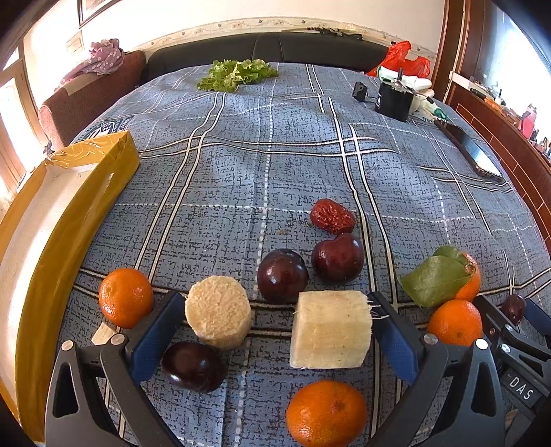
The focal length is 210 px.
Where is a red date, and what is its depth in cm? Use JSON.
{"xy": [331, 216], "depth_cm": 12.8}
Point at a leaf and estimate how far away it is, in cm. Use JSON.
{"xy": [434, 280], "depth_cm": 9.2}
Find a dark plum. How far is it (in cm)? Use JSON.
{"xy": [193, 366], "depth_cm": 7.1}
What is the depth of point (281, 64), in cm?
41.0
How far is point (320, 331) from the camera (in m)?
0.072
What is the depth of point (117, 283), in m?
0.085
